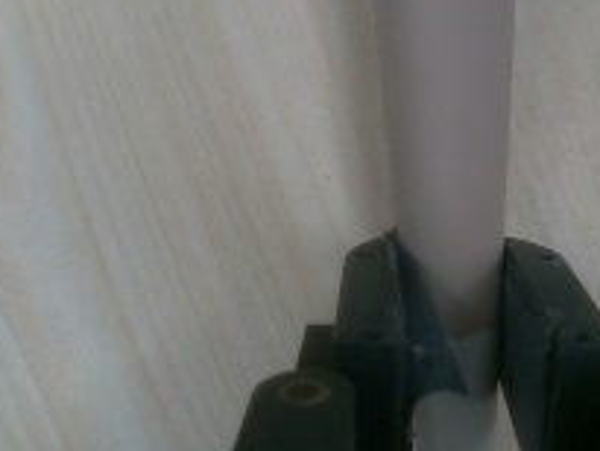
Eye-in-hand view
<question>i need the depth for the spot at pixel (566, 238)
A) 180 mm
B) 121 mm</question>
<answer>B</answer>
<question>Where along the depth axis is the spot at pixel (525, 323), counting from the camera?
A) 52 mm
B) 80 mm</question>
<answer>B</answer>
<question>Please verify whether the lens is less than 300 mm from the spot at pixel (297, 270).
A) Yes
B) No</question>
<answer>A</answer>
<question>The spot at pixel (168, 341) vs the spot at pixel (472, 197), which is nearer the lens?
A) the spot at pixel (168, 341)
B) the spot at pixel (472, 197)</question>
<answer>B</answer>
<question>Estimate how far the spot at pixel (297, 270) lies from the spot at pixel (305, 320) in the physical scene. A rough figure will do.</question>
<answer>10 mm</answer>
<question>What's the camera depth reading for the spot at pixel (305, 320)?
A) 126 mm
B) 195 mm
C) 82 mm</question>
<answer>A</answer>
